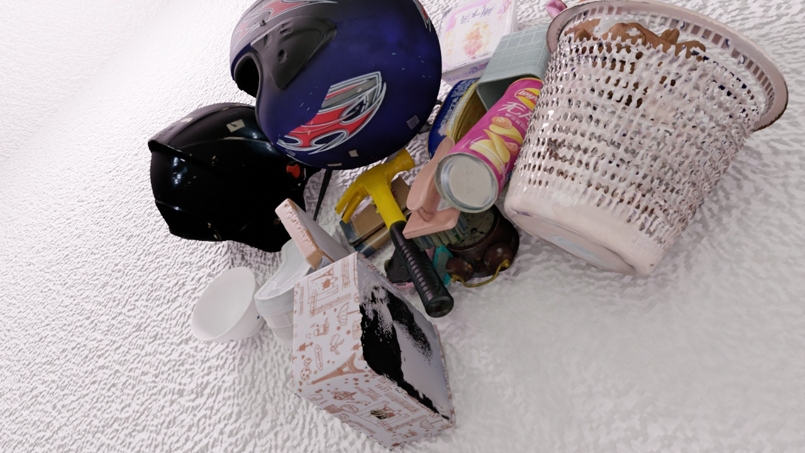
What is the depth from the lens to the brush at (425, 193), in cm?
65.3
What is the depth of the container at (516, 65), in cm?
77.2
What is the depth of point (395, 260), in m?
0.714
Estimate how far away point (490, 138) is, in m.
0.609
